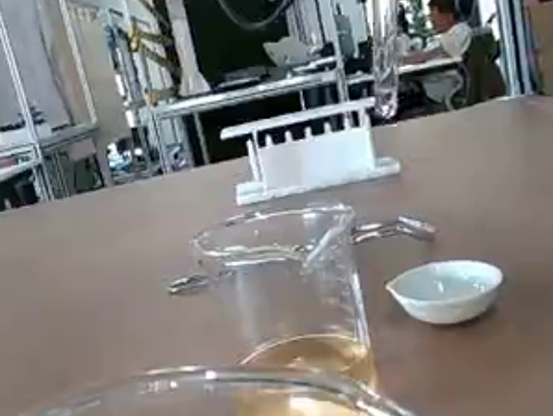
Query: Using depth, how far is pixel [539, 106] from pixel [520, 387] in centimeters?
Result: 101
Query: Looking from the camera, how much further away is pixel [539, 106] than pixel [520, 387] in centimeters?
Result: 92
Query: Give the 3D distance separating pixel [307, 351] and pixel [90, 290]. Give it in centimeters.
Result: 42
Query: Looking at this photo, what's the depth of pixel [180, 192] in centimeters?
Result: 120
